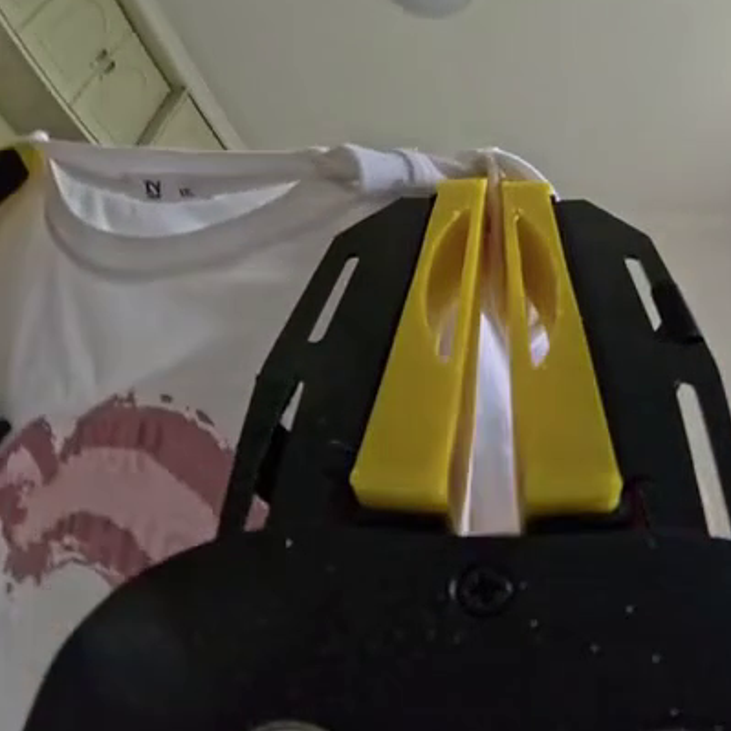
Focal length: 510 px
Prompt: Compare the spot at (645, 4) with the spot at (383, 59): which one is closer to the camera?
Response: the spot at (645, 4)

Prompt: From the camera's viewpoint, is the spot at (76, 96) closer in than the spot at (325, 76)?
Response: yep

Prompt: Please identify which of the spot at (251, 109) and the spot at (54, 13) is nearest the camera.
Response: the spot at (54, 13)

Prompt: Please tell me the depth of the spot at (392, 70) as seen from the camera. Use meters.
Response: approximately 2.95 m

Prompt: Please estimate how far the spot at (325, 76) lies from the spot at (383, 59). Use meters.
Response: approximately 0.45 m

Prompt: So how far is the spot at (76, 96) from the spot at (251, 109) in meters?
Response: approximately 1.36 m

